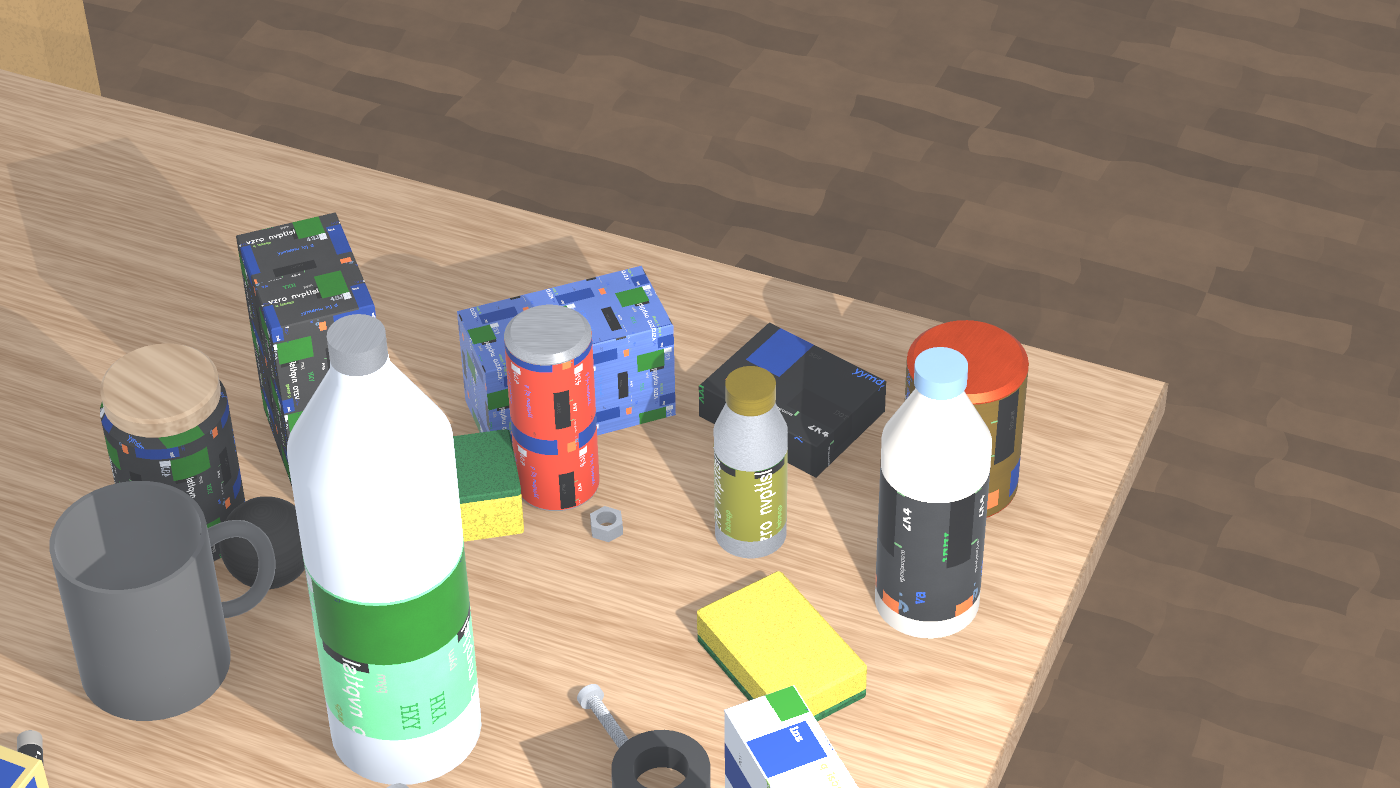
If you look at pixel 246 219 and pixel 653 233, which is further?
pixel 653 233

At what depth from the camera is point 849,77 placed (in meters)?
3.611

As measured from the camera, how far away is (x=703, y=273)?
78.09 inches

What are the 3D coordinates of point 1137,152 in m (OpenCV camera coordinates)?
(0.528, -0.292, 3.496)

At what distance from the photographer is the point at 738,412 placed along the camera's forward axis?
1.716 meters

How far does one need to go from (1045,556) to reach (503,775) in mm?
368

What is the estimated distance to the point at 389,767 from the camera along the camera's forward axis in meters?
1.653

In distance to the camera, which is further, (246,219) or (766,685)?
(246,219)

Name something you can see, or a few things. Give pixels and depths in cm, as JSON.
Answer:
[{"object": "jar", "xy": [173, 427], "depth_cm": 170.4}, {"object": "nut", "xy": [606, 517], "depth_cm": 181.0}]

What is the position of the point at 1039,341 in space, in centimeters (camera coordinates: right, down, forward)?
(38.2, -5.9, 325.4)

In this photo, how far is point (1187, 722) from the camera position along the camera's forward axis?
9.351 ft

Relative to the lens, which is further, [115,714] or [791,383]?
[791,383]

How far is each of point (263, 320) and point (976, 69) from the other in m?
1.996

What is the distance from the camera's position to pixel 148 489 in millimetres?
1689

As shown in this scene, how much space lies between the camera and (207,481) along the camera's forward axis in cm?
174.1

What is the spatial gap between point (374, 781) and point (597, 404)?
30.9cm

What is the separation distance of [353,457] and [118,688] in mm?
281

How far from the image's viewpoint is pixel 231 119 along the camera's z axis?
3565 mm
